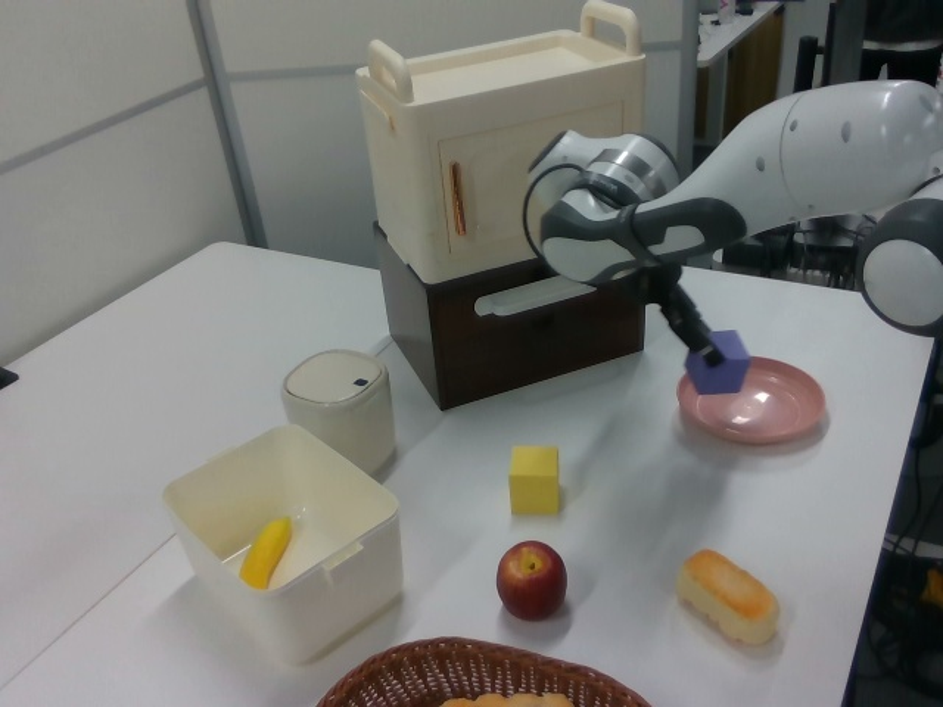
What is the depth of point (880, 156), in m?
0.695
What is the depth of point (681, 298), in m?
1.133
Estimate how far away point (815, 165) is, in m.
0.735
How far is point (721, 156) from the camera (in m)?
0.815
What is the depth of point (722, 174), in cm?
80.7
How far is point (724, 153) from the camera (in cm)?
81.4
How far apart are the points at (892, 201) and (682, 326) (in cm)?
39.1
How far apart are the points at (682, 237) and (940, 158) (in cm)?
23.1
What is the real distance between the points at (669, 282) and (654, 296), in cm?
2.5
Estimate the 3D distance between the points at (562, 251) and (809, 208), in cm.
27.0
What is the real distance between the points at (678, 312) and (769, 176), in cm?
34.5
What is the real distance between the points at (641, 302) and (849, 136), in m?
0.441
